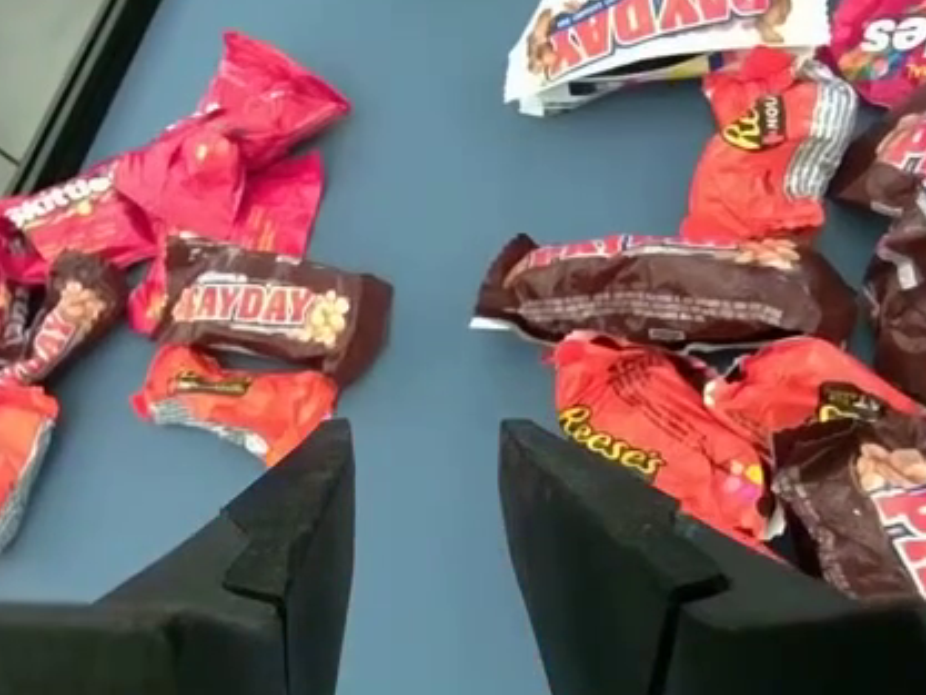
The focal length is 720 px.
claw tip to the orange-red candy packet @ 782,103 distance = 0.164 metres
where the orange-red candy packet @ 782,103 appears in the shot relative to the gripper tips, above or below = above
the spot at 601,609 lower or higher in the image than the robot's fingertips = lower
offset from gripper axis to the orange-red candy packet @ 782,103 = right: 0.107 metres, then up: 0.050 metres
